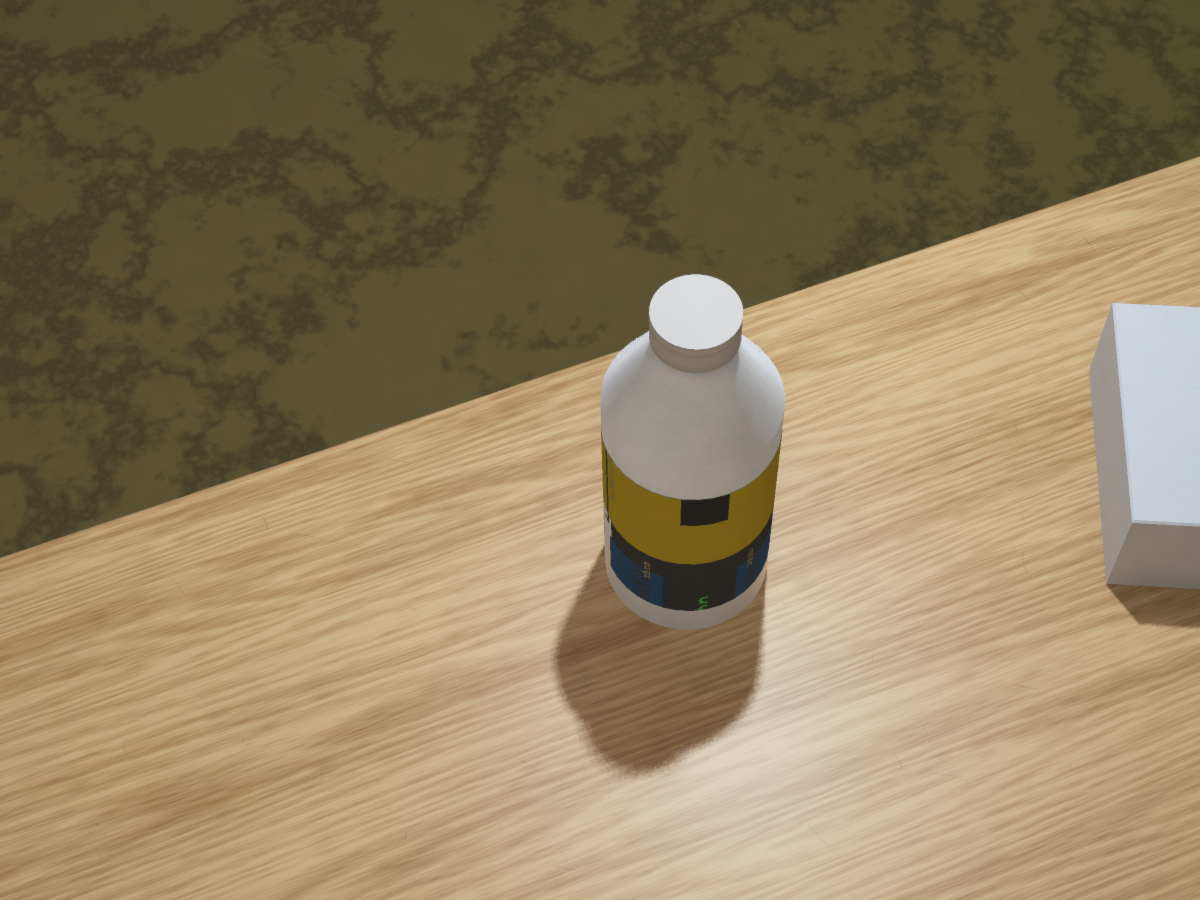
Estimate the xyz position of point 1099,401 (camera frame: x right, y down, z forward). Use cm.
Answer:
(19.9, -1.9, 75.2)

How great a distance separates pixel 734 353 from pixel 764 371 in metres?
0.028

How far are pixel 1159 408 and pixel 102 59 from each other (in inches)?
62.18

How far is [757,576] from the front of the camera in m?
0.708

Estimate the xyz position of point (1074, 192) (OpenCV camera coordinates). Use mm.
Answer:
(482, -261, 1911)

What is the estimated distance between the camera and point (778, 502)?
0.745 metres

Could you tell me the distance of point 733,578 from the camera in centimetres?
69.0

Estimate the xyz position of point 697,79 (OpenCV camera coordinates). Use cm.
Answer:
(10.4, -39.5, 200.7)

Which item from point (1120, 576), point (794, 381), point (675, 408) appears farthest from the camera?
point (794, 381)

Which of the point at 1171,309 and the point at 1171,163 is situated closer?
the point at 1171,309

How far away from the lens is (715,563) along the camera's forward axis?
67.5 cm

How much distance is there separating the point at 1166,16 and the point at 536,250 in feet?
2.458

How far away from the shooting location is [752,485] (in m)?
0.642

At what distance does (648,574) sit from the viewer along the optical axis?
686mm

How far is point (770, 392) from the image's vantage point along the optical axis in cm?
63.0

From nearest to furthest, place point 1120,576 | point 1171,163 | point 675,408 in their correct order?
point 675,408 → point 1120,576 → point 1171,163

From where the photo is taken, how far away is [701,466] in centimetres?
62.2

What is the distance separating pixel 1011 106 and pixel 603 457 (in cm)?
143.4

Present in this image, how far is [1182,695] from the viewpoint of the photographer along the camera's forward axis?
0.696 meters

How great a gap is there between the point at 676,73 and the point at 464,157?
0.251m

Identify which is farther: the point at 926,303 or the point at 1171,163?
the point at 1171,163

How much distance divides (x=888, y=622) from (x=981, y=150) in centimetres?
131.7

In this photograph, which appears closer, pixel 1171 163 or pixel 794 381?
pixel 794 381
